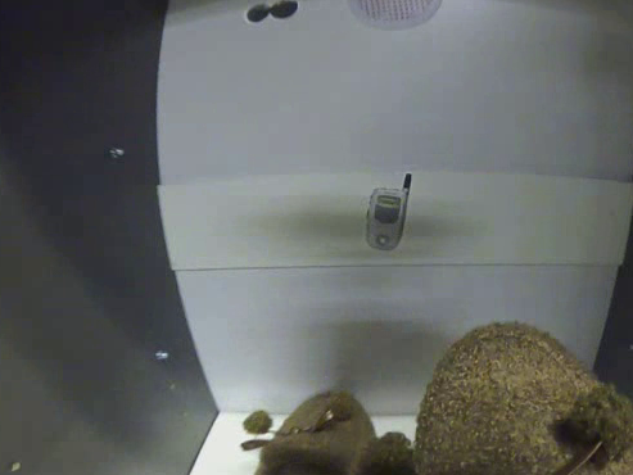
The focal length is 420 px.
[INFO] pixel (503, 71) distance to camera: 0.25 meters.
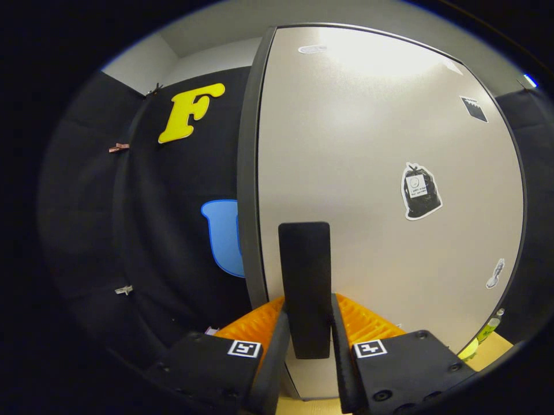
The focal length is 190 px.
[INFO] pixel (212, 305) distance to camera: 0.61 meters.
